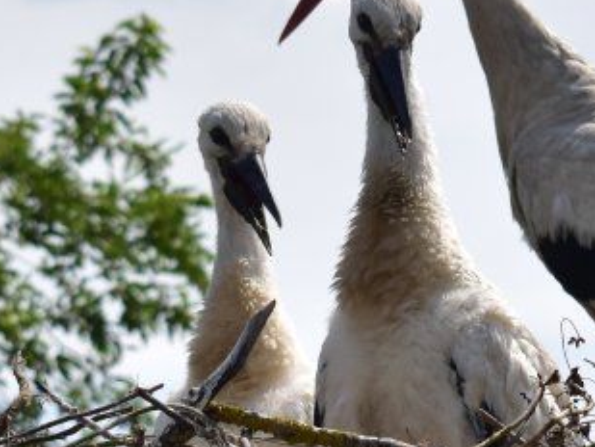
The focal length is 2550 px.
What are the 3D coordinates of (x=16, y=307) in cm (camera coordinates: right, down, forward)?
(-151, 45, 1400)

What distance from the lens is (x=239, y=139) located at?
235 inches

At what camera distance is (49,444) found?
13.5 feet

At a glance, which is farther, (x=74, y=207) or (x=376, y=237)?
(x=74, y=207)

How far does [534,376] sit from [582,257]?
2.31 m

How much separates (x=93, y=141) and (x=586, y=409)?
33.8 feet

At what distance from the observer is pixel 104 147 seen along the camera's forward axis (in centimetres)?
1453

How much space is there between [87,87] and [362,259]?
29.9 feet

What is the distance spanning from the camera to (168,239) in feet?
46.0

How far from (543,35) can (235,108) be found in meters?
2.08

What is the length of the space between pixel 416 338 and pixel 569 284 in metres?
2.36

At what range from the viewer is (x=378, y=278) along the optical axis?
5419 millimetres

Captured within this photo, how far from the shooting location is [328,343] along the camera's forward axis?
546 cm

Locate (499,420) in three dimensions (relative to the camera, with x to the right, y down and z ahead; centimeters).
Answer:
(40, 39, 503)

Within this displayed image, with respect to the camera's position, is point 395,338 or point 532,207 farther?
point 532,207

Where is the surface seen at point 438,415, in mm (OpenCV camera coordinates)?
(284, 388, 5155)

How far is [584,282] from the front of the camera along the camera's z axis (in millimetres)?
7452

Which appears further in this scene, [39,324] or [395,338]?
[39,324]

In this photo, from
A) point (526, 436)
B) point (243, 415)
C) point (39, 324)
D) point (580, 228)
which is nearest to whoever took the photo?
point (243, 415)

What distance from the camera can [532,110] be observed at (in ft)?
25.6

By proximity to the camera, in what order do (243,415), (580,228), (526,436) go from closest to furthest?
(243,415) < (526,436) < (580,228)

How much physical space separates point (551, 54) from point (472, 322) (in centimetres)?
273

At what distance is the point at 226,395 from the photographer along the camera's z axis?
5.41 metres
